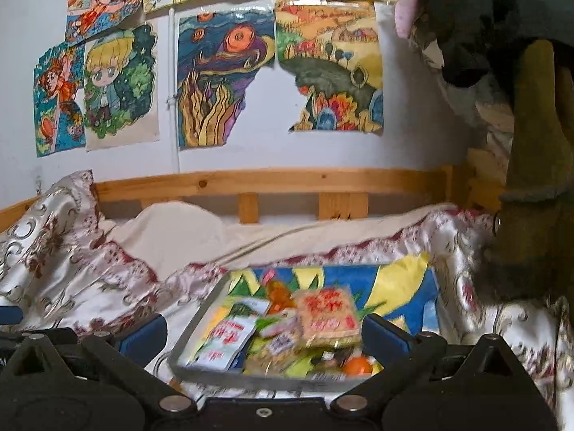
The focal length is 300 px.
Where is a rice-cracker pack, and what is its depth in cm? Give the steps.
Location: (326, 316)
Endpoints: (297, 322), (357, 315)
Size in pixels = √((357 − 297)² + (322 − 315)²) = 60 px
True size ≈ 7.5 cm
Distance = focal length × true size / size in pixels = 300 × 7.5 / 60 = 37.5 cm
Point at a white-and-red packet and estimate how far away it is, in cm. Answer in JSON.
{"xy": [227, 341], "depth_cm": 36.6}
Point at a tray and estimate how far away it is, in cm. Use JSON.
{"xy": [201, 320], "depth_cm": 44.6}
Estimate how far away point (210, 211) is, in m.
0.722
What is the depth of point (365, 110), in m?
0.658
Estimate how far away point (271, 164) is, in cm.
72.8
